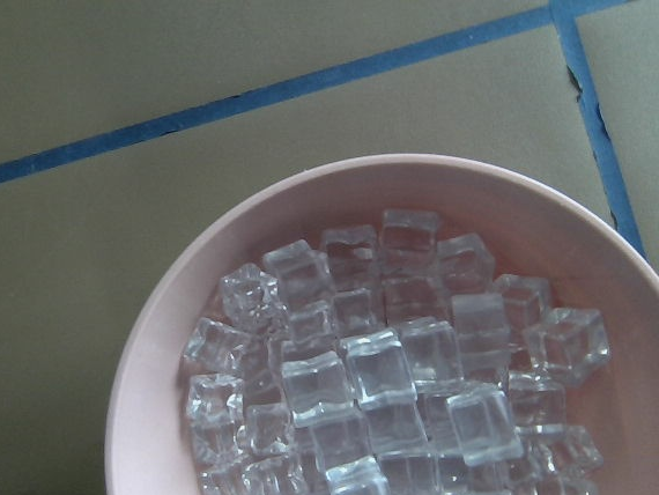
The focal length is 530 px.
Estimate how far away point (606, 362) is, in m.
0.208
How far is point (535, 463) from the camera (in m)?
0.218
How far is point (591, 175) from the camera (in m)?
0.270
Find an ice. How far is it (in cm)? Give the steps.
Position in the image: (568, 346)
Endpoints: (556, 308), (580, 384)
Size in pixels = sqrt((580 - 556)^2 + (384 - 308)^2) = 80 px
True size ≈ 3.1 cm
Distance = focal length * true size / size in pixels = 530 * 3.1 / 80 = 20.5 cm
